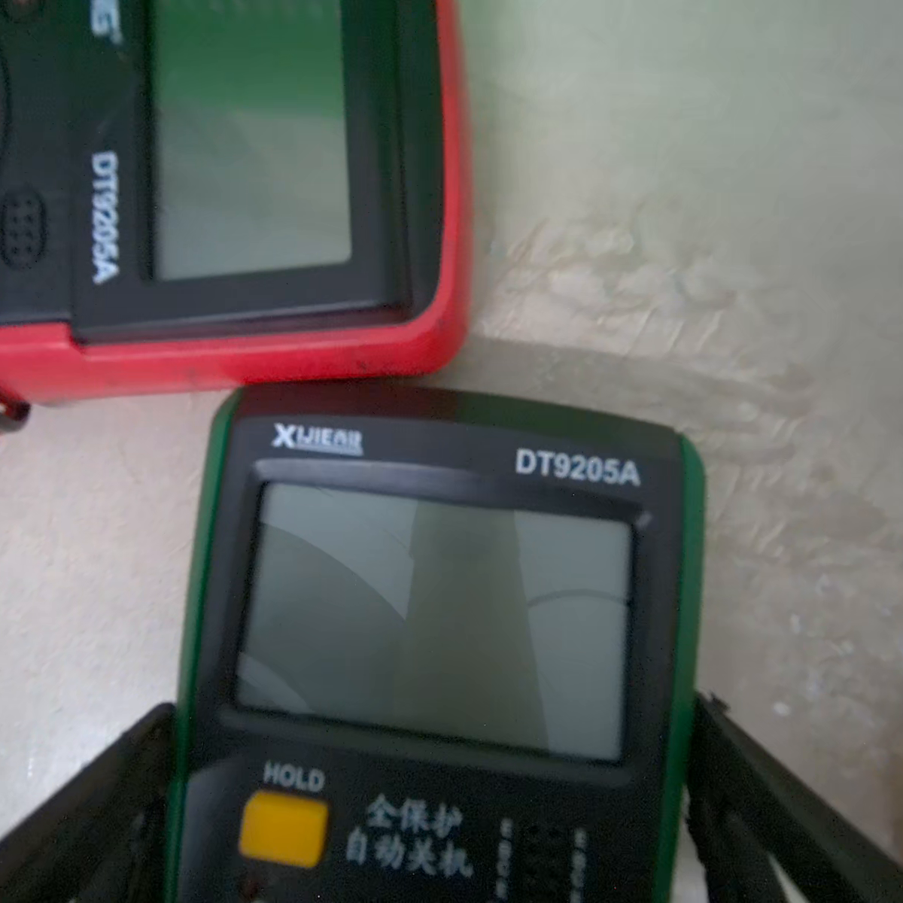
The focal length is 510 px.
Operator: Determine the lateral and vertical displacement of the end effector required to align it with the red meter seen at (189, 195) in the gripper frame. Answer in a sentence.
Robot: In the gripper frame, pointing the fingers straight at the red meter seen at (189, 195) calls for a shift of 41 millimetres left and 85 millimetres up.
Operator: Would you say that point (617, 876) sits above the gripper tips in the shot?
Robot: No.
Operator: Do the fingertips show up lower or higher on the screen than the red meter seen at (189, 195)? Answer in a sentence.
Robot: The fingertips are lower in the picture.
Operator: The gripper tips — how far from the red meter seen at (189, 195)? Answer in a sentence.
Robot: From the fingertips, the distance to the red meter seen at (189, 195) comes to 99 millimetres.
